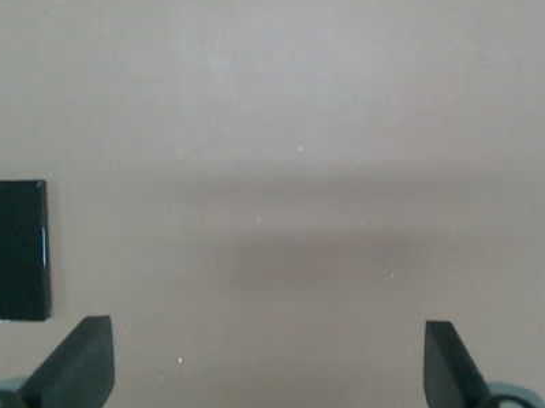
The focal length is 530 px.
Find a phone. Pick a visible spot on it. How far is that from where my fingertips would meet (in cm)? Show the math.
Where the fingertips would meet: at (274, 332), depth ~ 16.4 cm
Phone: at (12, 250), depth ~ 57.9 cm
Ahead = object depth - fingertip depth = 57.9 - 16.4 = 41.5 cm
Right of the fingertips ~ -31.6 cm
Down from the fingertips ~ 6.2 cm
Distance = sqrt(ahead**2 + right**2 + down**2) = sqrt(41.5**2 + (-31.6)**2 + 6.2**2) = 52.5 cm
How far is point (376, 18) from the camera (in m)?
0.582
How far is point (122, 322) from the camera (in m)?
0.593
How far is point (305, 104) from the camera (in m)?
0.585
